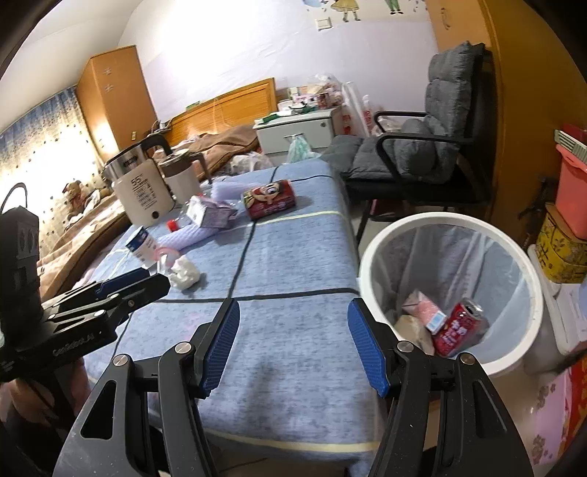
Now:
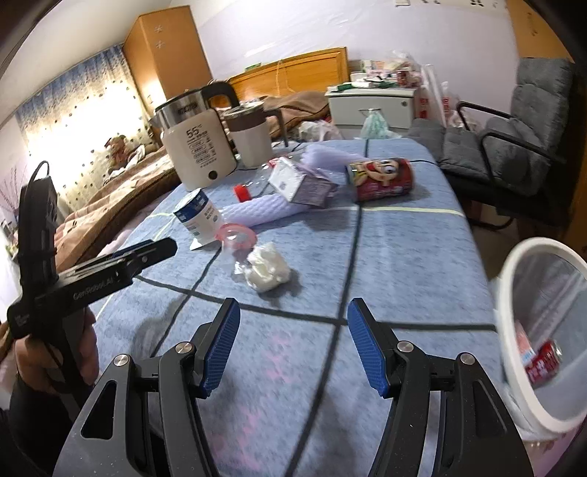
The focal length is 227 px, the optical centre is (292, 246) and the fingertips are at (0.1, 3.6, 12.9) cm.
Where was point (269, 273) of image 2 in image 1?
[184, 275]
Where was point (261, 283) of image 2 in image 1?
[180, 282]
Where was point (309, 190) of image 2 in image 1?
[212, 217]
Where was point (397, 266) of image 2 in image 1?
[272, 259]
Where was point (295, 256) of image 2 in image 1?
[206, 264]
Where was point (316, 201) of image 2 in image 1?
[220, 224]
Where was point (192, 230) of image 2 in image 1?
[139, 257]
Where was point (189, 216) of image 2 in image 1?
[135, 247]
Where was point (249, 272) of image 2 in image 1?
[170, 275]
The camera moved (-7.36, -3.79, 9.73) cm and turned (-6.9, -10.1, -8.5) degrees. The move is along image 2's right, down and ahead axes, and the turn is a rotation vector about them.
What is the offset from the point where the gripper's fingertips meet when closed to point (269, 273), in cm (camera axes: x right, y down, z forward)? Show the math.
Match in image 1: (184, 275)
Lens distortion: too large to triangulate
Estimated depth ≈ 20.1 cm
Right of the camera = (x - centre x) * depth / focal length = (269 - 292) * 20.1 / 227 = -2.0 cm
Down from the camera = (y - centre y) * depth / focal length = (273 - 246) * 20.1 / 227 = 2.4 cm
Offset = (right, down, depth) - fingertips = (-2.0, 2.4, 20.1) - (0.1, 3.6, 12.9) = (-2.1, -1.2, 7.2) cm
Would the fingertips close on that exact spot? no
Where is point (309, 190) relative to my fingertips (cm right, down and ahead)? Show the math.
Match in image 1: (212, 217)
Lens distortion: too large to triangulate
Estimated depth ≈ 25.0 cm
Right of the camera ≈ 2.0 cm
Down from the camera ≈ -6.4 cm
Offset = (right, down, depth) - fingertips = (2.0, -6.4, 25.0) - (0.1, 3.6, 12.9) = (1.9, -10.0, 12.1) cm
Would the fingertips close on that exact spot? no
